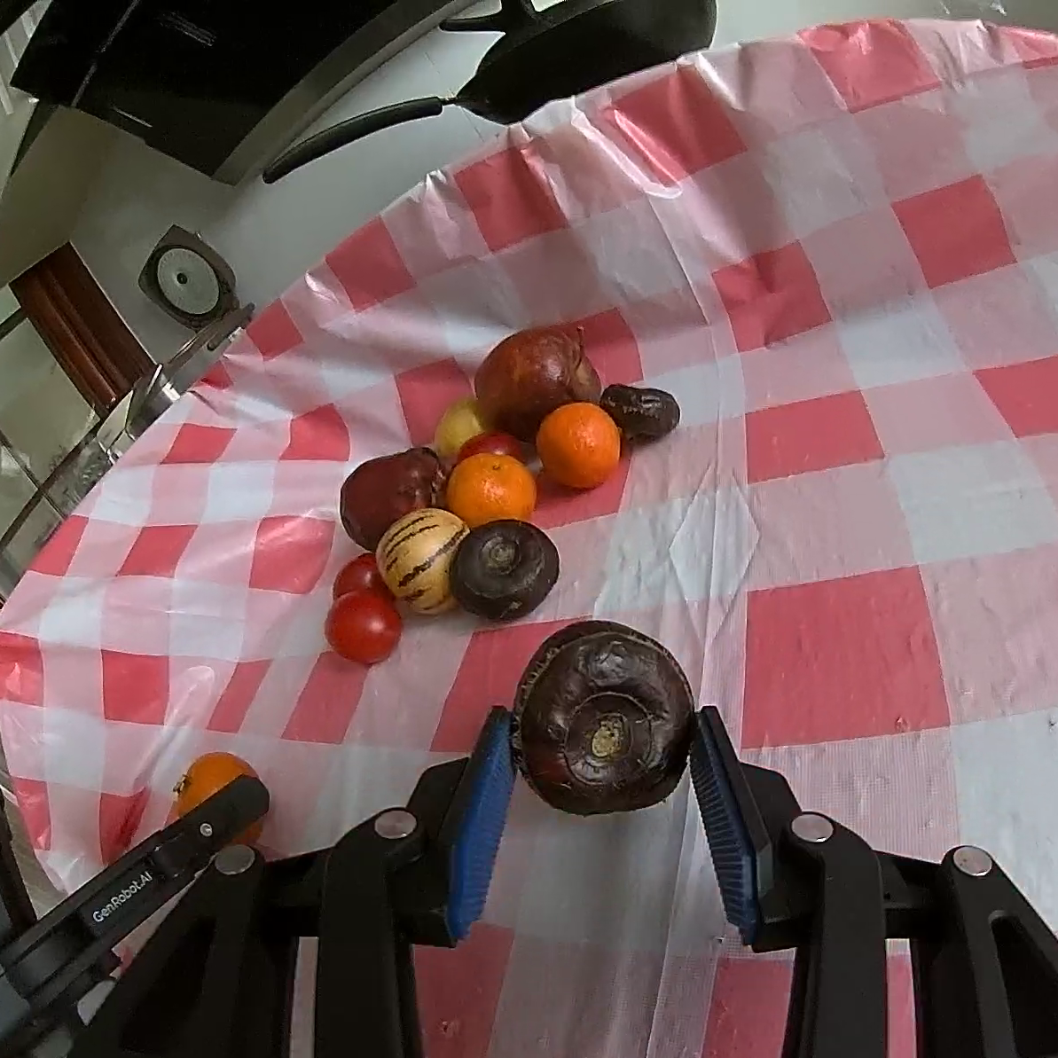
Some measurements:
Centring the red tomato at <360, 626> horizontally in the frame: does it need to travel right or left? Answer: Right
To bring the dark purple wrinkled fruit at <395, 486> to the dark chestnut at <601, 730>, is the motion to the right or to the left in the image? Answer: Right
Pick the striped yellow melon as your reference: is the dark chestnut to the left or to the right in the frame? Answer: Right
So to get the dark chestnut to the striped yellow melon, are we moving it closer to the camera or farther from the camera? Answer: Farther
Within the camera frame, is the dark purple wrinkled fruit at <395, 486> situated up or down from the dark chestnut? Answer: Up
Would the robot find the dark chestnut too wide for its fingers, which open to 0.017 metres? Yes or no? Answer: Yes
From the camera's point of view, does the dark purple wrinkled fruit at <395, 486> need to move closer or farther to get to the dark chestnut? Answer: Closer
